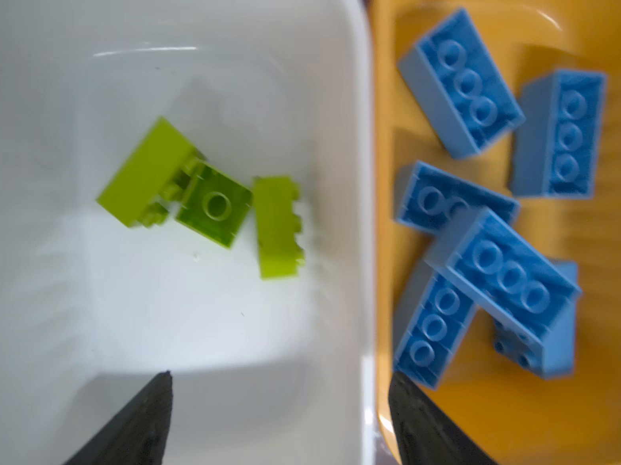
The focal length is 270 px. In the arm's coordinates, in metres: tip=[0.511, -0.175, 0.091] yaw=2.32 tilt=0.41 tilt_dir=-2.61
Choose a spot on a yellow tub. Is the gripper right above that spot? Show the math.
Yellow tub: pixel (584, 423)
Going straight down, the gripper lands at: (266, 316)
Offset right in the picture: about 0.167 m
Offset up in the picture: about -0.046 m
Picture right, in the arm's axes = (cos(yaw), sin(yaw)) = (cos(2.32), sin(2.32)) = (-0.681, 0.732)
Picture up, in the arm's axes = (-sin(yaw), cos(yaw)) = (-0.732, -0.681)
Move = offset right * picture right + offset up * picture up = 0.167 * (-0.681, 0.732) + (-0.046) * (-0.732, -0.681) = (-0.080, 0.154) m
Target = tip + move = (0.511, -0.175) + (-0.080, 0.154) = (0.431, -0.021) m
Distance to move = sqrt((-0.080)^2 + 0.154^2) = 0.174 m
Lined up (within 0.02 m)? 0.174 >= 0.02, so no
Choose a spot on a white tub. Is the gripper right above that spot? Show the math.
White tub: pixel (58, 304)
Going straight down, the gripper lands at: (266, 316)
Offset right in the picture: about -0.111 m
Offset up in the picture: about 0.016 m
Picture right, in the arm's axes = (cos(yaw), sin(yaw)) = (cos(2.32), sin(2.32)) = (-0.681, 0.732)
Picture up, in the arm's axes = (-sin(yaw), cos(yaw)) = (-0.732, -0.681)
Move = offset right * picture right + offset up * picture up = -0.111 * (-0.681, 0.732) + 0.016 * (-0.732, -0.681) = (0.064, -0.092) m
Target = tip + move = (0.511, -0.175) + (0.064, -0.092) = (0.575, -0.267) m
Distance to move = sqrt(0.064^2 + (-0.092)^2) = 0.112 m
Lined up (within 0.02 m)? 0.112 >= 0.02, so no
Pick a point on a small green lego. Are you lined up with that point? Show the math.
Small green lego: pixel (275, 192)
Going straight down, the gripper lands at: (266, 316)
Offset right in the picture: about 0.002 m
Offset up in the picture: about 0.069 m
Picture right, in the arm's axes = (cos(yaw), sin(yaw)) = (cos(2.32), sin(2.32)) = (-0.681, 0.732)
Picture up, in the arm's axes = (-sin(yaw), cos(yaw)) = (-0.732, -0.681)
Move = offset right * picture right + offset up * picture up = 0.002 * (-0.681, 0.732) + 0.069 * (-0.732, -0.681) = (-0.052, -0.046) m
Target = tip + move = (0.511, -0.175) + (-0.052, -0.046) = (0.459, -0.221) m
Distance to move = sqrt((-0.052)^2 + (-0.046)^2) = 0.069 m
Lined up (within 0.02 m)? 0.069 >= 0.02, so no
